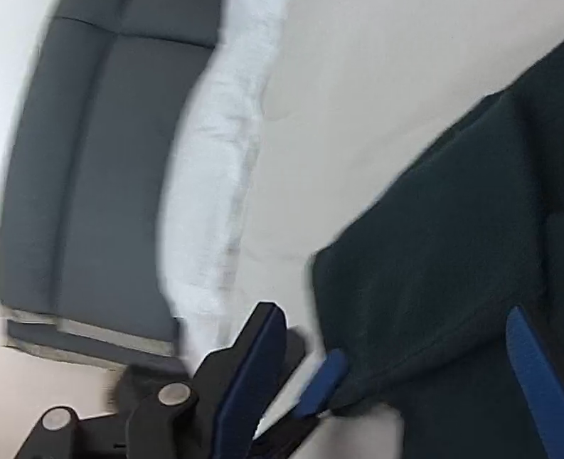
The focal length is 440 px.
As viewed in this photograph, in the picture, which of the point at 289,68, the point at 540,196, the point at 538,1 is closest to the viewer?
the point at 540,196

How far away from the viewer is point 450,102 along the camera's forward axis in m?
0.26

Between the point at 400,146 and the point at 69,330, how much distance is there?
126.8 cm

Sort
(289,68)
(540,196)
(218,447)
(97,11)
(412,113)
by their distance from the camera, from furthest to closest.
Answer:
(97,11) → (289,68) → (412,113) → (540,196) → (218,447)

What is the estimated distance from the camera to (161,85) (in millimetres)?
1230

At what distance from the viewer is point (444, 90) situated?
0.27 metres

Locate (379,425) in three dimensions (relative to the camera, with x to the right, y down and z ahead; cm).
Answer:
(5.5, 12.4, 25.2)

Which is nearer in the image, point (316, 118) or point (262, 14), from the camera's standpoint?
point (316, 118)

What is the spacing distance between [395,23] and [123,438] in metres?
0.38

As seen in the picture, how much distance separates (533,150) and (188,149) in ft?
2.80

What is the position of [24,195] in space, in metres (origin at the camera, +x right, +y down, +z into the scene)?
(-0.812, -0.082, 1.192)

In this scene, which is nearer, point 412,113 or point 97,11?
point 412,113

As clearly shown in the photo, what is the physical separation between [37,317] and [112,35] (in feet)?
2.92

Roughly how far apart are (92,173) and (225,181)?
616mm

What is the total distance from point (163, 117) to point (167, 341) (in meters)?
0.65

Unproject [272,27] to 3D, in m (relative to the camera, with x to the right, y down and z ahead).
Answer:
(-0.037, -0.416, 0.854)

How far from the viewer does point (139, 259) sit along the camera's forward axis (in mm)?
1223

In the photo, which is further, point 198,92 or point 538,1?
point 198,92

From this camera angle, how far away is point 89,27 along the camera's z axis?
119.8 centimetres

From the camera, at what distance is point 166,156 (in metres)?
1.22

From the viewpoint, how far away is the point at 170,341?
126.9 centimetres

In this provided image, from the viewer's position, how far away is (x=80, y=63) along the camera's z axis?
47.18 inches

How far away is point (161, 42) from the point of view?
1233 millimetres
